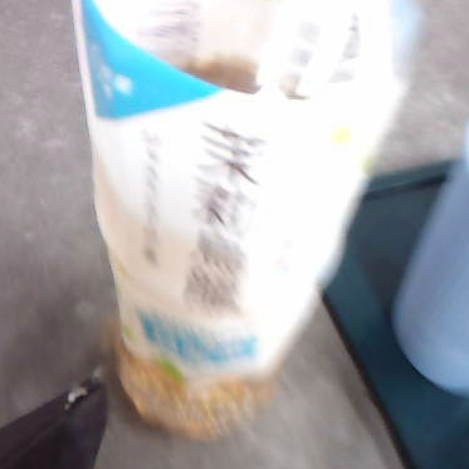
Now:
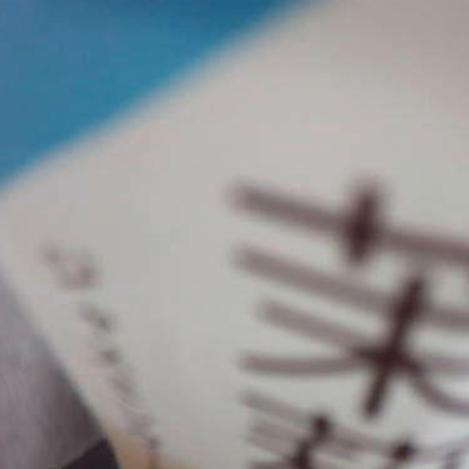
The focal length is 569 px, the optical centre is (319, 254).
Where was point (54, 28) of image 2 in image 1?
out of view
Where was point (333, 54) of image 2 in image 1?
out of view
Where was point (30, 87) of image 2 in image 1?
out of view
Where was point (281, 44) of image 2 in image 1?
out of view
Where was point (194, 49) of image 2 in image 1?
out of view
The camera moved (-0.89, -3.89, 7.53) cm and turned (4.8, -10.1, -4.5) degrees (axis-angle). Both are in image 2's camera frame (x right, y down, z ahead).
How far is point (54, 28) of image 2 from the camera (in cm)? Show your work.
Same point in image 1: out of view, so can't triangulate
Depth by eye ≈ 3.7 cm
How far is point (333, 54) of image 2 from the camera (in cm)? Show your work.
Same point in image 1: out of view, so can't triangulate
Depth by eye ≈ 3.5 cm
